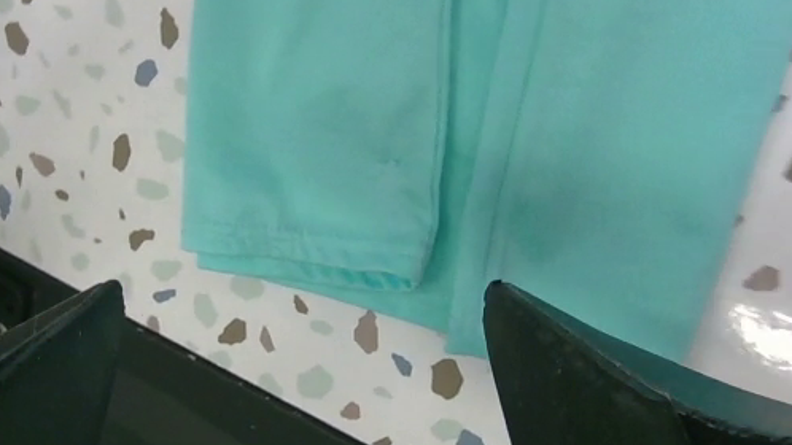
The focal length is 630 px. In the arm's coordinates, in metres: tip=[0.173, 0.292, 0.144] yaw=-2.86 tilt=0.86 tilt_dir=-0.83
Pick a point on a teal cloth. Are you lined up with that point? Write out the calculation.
Teal cloth: at (489, 56)
Spot straight below the gripper: (444, 233)
Offset right in the image ≈ 0.017 m
Offset up in the image ≈ 0.072 m
Image right, in the arm's axes = (cos(yaw), sin(yaw)) = (cos(-2.86), sin(-2.86)) = (-0.961, -0.278)
Image up, in the arm's axes = (-sin(yaw), cos(yaw)) = (0.278, -0.961)
Move = offset right × image right + offset up × image up = 0.017 × (-0.961, -0.278) + 0.072 × (0.278, -0.961) = (0.004, -0.074) m
New position = tip + move = (0.173, 0.292) + (0.004, -0.074) = (0.177, 0.218) m
Distance to move = √(0.004² + (-0.074)²) = 0.074 m
Lined up (within 0.02 m)? 0.074 ≥ 0.02, so no
